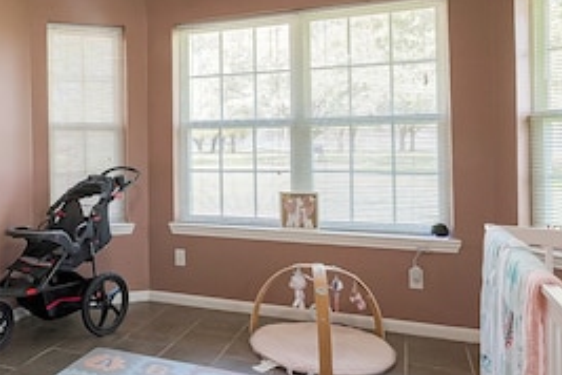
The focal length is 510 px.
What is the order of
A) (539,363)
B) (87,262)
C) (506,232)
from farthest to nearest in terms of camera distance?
(87,262) → (506,232) → (539,363)

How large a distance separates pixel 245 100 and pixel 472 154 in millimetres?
1460

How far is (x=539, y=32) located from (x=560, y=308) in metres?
2.38

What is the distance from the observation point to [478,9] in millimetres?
3342

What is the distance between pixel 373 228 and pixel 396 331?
2.11ft

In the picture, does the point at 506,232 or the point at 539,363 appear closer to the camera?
the point at 539,363

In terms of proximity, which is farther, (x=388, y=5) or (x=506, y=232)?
(x=388, y=5)

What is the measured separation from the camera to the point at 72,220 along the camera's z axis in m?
3.00

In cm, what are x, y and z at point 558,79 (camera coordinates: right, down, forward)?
(143, -62, 322)

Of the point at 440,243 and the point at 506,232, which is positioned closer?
the point at 506,232

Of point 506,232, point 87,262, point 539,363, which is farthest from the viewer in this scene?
point 87,262

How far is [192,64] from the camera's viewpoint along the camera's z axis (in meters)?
3.77

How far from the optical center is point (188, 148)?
3.82 meters

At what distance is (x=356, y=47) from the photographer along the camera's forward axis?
3565 mm

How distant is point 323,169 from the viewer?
370 cm

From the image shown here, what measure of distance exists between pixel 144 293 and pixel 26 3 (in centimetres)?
235

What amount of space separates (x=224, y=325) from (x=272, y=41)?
1996 millimetres

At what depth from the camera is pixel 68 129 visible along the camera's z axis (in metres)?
3.48

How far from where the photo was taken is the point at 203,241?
149 inches

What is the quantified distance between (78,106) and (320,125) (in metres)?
1.76

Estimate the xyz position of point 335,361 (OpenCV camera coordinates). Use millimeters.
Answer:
(227, 899, 2959)

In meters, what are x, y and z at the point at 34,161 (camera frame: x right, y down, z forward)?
(-1.77, -0.18, 3.31)

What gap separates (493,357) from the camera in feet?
6.58
